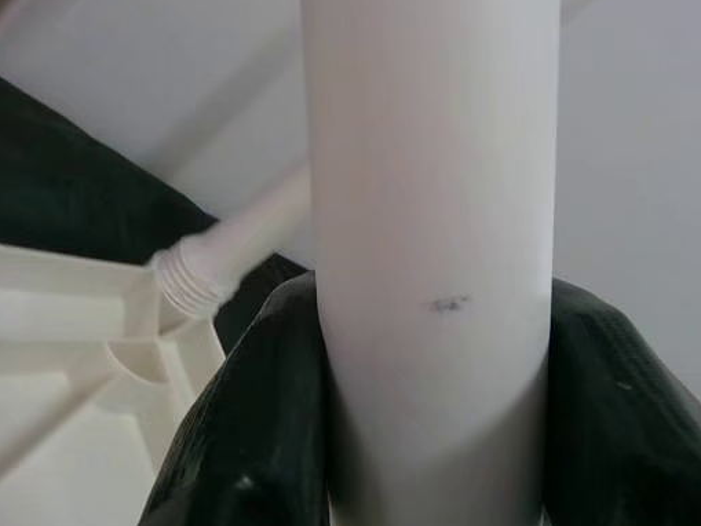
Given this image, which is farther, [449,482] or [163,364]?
[163,364]

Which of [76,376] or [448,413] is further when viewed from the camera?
[76,376]

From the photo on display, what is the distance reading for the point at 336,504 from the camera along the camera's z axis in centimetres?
7.6

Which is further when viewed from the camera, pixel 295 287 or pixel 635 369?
pixel 295 287

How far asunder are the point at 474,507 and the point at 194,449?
1.34 inches

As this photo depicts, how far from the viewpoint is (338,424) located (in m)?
0.071

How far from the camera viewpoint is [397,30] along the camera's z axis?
0.061 m

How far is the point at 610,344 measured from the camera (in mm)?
63

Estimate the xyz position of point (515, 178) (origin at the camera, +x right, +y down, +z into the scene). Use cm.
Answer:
(1.9, -1.0, 6.4)

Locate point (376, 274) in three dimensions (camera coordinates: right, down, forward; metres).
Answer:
(0.003, 0.001, 0.064)

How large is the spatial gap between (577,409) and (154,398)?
0.985 feet

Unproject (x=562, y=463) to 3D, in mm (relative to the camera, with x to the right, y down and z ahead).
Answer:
(26, 24, 66)

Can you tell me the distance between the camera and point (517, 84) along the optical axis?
6.2 cm

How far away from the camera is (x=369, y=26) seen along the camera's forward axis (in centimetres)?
6.2

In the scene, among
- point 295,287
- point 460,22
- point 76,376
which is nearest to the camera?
point 460,22

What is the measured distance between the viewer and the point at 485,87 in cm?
6.2

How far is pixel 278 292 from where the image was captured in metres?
0.081

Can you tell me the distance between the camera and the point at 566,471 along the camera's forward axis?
65 millimetres

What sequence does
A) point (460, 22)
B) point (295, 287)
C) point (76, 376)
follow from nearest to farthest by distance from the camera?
point (460, 22)
point (295, 287)
point (76, 376)

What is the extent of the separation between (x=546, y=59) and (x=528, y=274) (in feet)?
0.083
